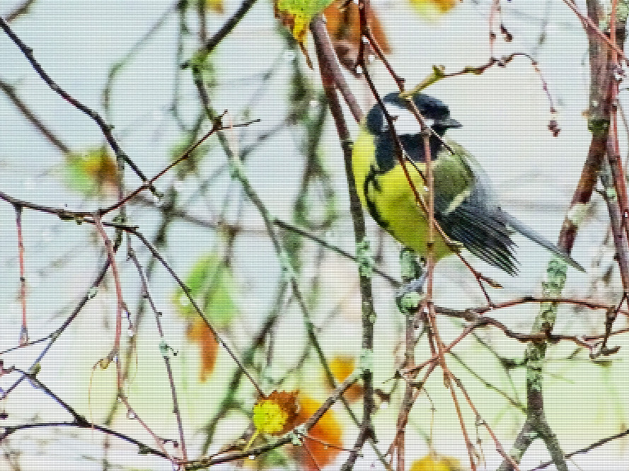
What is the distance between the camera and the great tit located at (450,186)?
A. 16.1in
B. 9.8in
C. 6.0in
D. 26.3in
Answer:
D. 26.3in
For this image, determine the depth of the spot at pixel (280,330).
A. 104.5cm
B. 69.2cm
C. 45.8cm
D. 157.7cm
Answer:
B. 69.2cm
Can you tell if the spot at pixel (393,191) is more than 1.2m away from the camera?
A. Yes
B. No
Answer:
B. No
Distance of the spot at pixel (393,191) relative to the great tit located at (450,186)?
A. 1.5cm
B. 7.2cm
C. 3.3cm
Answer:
C. 3.3cm
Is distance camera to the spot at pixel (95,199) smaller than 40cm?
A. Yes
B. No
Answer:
B. No
